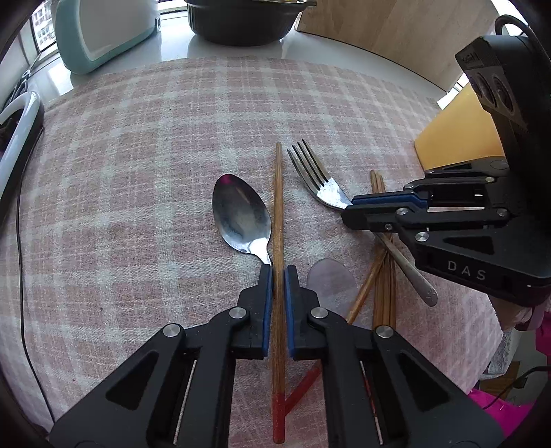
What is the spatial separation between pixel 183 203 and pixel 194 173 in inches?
0.93

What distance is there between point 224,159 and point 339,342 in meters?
0.14

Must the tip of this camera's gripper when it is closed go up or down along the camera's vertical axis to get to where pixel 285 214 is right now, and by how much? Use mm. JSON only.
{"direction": "up", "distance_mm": 37}

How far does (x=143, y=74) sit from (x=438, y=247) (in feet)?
0.94

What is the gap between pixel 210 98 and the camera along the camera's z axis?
164 millimetres

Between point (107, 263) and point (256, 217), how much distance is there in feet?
0.35

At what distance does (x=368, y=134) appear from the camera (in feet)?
0.65

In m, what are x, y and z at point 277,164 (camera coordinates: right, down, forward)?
(0.000, -0.040, 0.156)

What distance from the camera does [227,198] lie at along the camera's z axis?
0.431 feet

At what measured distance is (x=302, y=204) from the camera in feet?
0.50

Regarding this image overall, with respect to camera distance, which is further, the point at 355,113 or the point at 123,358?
the point at 355,113

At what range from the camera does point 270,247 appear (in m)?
0.14

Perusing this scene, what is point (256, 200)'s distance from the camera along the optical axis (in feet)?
0.45

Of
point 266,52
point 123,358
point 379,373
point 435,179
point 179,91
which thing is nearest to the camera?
point 379,373

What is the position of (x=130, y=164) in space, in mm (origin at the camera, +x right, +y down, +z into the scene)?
(-110, -40, 128)

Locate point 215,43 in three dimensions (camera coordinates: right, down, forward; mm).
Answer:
(-80, -230, 202)

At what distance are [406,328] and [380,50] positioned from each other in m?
0.51

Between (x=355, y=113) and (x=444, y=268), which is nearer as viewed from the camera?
(x=444, y=268)

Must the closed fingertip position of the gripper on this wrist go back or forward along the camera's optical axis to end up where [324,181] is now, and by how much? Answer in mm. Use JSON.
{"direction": "forward", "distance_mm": 27}

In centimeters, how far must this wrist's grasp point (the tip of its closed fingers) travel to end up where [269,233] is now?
2.5

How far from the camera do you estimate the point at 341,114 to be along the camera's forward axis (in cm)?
19.7

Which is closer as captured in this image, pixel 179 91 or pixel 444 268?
pixel 444 268

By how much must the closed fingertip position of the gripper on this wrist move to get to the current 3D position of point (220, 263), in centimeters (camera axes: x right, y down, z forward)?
(-3.4, -0.7, -0.5)

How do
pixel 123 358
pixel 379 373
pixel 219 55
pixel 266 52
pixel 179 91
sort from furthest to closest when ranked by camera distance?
pixel 266 52 > pixel 219 55 > pixel 179 91 > pixel 123 358 > pixel 379 373

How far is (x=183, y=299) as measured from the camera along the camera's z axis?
113 millimetres

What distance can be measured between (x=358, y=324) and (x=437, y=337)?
0.387 ft

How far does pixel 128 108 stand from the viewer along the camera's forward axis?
0.14 m
